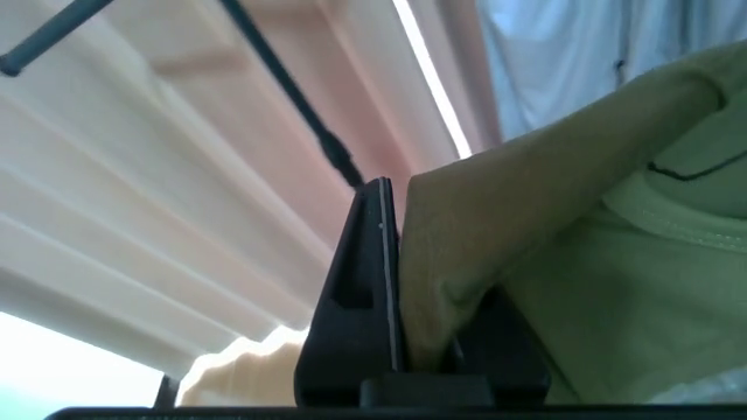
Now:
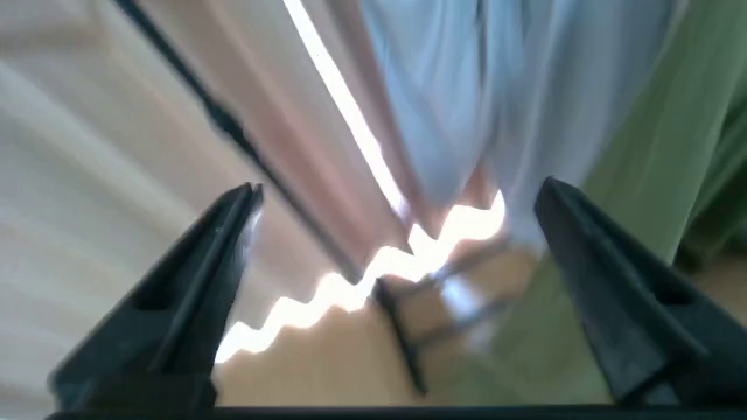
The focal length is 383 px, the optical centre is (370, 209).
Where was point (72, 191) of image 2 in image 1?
[203, 190]
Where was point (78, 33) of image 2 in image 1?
[222, 63]
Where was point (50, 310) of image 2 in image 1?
[177, 280]
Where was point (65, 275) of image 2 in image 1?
[191, 255]
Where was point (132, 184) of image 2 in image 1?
[250, 189]
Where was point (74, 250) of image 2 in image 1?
[199, 236]
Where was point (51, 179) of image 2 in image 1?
[189, 178]
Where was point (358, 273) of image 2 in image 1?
hidden
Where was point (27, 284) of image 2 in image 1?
[163, 257]
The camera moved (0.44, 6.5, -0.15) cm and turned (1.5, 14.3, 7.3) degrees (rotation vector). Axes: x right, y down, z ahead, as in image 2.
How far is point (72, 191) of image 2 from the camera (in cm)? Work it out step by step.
Same point in image 1: (203, 190)
Lens distortion: small
Corrected for the turn = (203, 190) rotated by (-1.5, -14.3, -7.3) degrees = (72, 229)
Disparity in y = 229 − 191 = 38 px
Pixels from centre = 229 − 209 = 20 px
Depth = (focal length × move down − pixels from centre × move ahead) / disparity = (383 × 6.5 − 20 × (-0.15)) / 38 = (2489.5 − (-3)) / 38 = 2492.5 / 38 = 65.6 cm
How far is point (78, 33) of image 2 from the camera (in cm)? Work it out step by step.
Same point in image 1: (222, 63)
Lens distortion: small
Corrected for the turn = (222, 63) rotated by (-1.5, -14.3, -7.3) degrees = (79, 83)
Disparity in y = 83 − 33 = 50 px
Pixels from centre = 83 − 209 = -126 px
Depth = (focal length × move down − pixels from centre × move ahead) / disparity = (383 × 6.5 − (-126) × (-0.15)) / 50 = (2489.5 − 18.9) / 50 = 2470.6 / 50 = 49.4 cm
